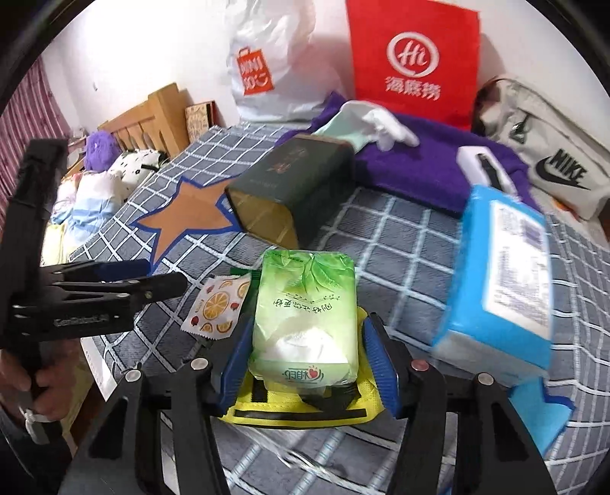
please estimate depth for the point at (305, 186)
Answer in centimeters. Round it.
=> Measured from the camera, the point at (305, 186) is 18 centimeters away.
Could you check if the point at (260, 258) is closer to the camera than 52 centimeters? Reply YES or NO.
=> YES
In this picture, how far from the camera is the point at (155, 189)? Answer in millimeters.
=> The point at (155, 189) has a depth from the camera of 327 millimeters.
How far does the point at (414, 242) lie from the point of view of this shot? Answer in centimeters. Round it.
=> Measured from the camera, the point at (414, 242) is 21 centimeters away.
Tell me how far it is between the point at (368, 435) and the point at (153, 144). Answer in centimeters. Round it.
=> A straight line from the point at (368, 435) to the point at (153, 144) would be 137 centimeters long.
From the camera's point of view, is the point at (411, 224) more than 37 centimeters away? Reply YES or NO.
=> NO
